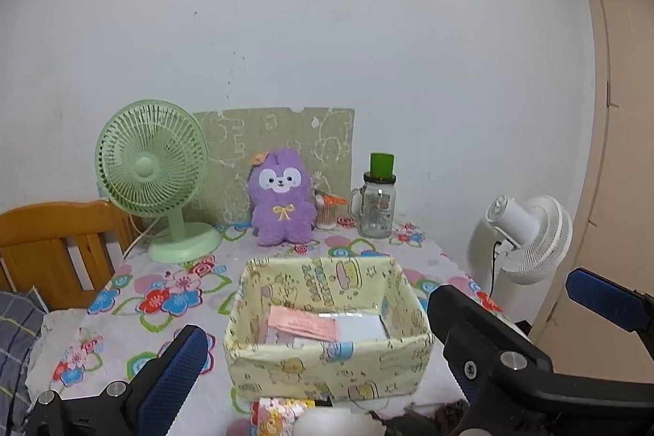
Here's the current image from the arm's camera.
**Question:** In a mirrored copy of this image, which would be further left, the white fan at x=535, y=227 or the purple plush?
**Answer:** the white fan

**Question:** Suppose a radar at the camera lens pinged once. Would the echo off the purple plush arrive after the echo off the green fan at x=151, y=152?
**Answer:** yes

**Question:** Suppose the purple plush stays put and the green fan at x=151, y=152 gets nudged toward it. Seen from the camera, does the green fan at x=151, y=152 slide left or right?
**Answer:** right

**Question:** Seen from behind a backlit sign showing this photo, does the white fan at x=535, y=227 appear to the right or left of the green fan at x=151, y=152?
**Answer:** left

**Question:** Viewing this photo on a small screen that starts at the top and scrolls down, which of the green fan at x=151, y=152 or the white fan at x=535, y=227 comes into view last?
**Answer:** the white fan

